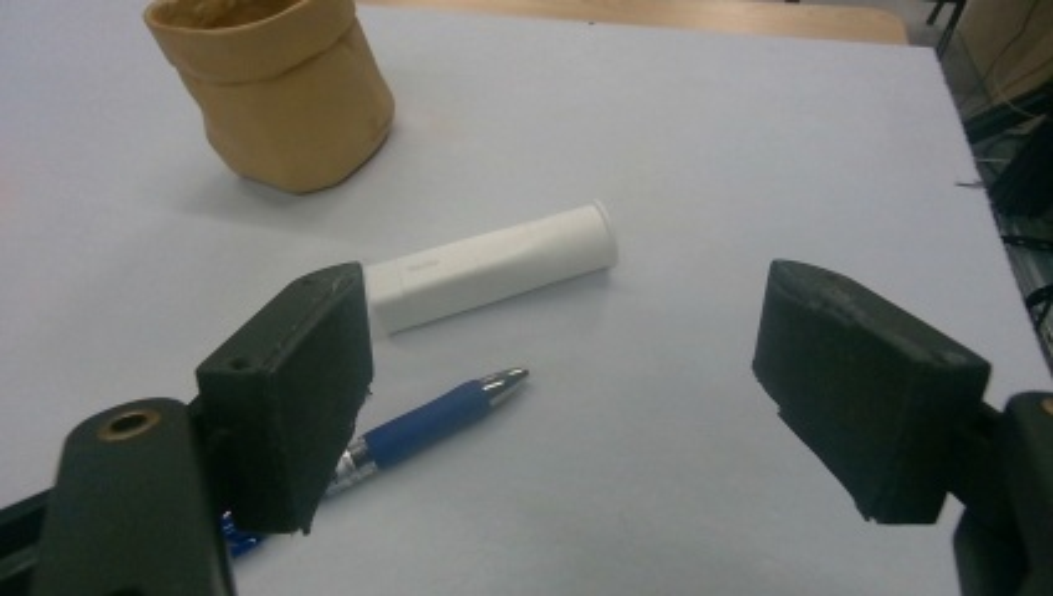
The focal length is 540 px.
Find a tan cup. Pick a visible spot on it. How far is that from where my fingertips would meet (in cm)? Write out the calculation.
Where the fingertips would meet: at (568, 329), depth ≈ 11.2 cm
Tan cup: at (271, 60), depth ≈ 20.5 cm
Ahead = object depth - fingertip depth = 20.5 - 11.2 = 9.3 cm
Right of the fingertips ≈ -10.6 cm
Down from the fingertips ≈ -9.7 cm
Distance = sqrt(ahead^2 + right^2 + down^2) = sqrt(9.3^2 + (-10.6)^2 + (-9.7)^2) = 17.1 cm
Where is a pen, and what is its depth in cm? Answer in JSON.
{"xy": [388, 443], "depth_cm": 15.8}
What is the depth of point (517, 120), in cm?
27.9
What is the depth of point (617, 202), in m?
0.234
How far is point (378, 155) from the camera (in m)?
0.267
